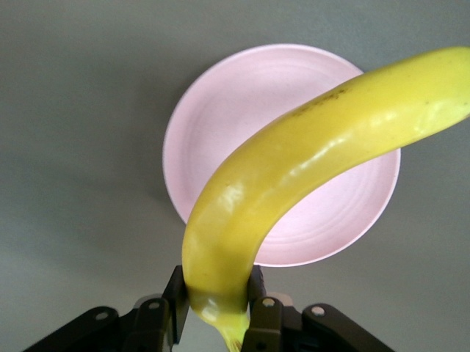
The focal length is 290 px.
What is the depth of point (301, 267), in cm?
30.0
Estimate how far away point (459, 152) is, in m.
0.243
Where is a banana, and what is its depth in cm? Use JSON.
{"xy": [397, 104], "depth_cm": 10.3}
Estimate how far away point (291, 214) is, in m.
0.269
